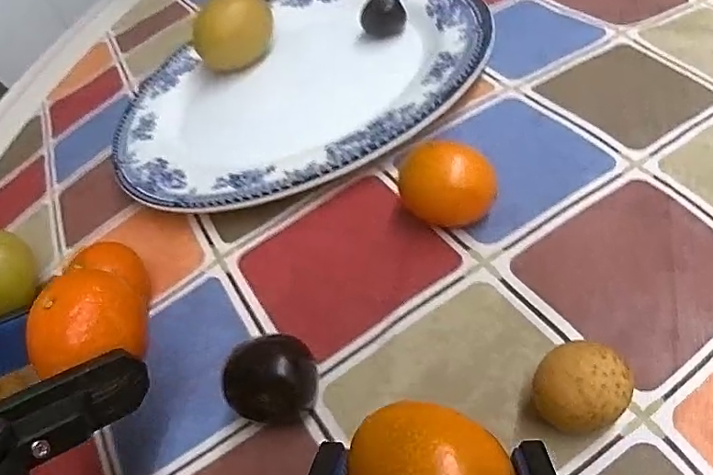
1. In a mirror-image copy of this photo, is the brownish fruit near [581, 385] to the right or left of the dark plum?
left
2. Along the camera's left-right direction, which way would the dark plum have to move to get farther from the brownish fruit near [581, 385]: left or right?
left
